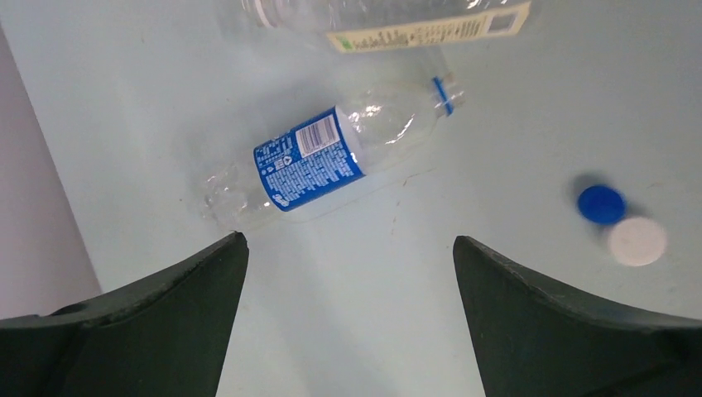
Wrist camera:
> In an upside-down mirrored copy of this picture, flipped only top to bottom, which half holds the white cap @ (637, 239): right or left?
right
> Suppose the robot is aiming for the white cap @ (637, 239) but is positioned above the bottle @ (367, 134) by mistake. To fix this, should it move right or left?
right
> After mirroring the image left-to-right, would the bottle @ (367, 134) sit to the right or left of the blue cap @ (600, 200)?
right
